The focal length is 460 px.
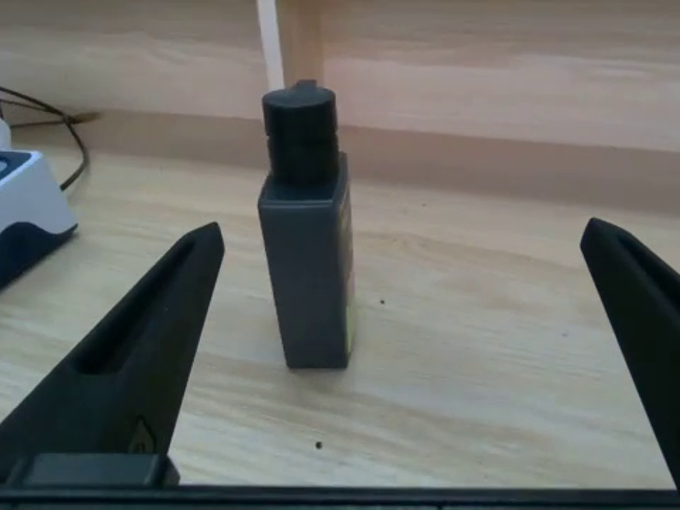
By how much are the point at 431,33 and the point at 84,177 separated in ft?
1.206

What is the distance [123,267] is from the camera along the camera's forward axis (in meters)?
0.340

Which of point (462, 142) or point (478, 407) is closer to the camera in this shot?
point (478, 407)

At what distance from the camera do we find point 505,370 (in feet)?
0.769

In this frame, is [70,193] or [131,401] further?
[70,193]

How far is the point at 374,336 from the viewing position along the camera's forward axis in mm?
262

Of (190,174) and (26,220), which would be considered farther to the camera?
(190,174)

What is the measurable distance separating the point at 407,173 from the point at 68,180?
31.4 centimetres

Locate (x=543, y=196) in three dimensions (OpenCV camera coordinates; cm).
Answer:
(17.0, -4.9, 37.5)

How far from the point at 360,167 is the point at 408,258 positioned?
0.150 metres

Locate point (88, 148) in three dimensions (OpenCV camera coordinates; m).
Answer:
(-0.282, -0.121, 0.545)

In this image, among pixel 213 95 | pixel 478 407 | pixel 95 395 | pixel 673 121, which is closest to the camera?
pixel 95 395

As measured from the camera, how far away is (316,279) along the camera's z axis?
0.211 m

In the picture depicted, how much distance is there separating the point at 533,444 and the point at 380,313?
0.110 m

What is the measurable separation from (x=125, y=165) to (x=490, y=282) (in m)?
0.392

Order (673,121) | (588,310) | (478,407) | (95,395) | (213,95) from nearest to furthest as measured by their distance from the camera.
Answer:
(95,395)
(478,407)
(588,310)
(673,121)
(213,95)

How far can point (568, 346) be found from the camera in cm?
24.4

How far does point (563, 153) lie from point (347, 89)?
9.23 inches

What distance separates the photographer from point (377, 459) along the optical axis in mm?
202

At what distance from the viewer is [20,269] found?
0.337 meters

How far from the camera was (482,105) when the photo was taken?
1.521 ft

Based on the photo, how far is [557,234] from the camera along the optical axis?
0.329 metres

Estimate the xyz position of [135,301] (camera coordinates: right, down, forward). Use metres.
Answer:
(-0.039, 0.009, 0.092)
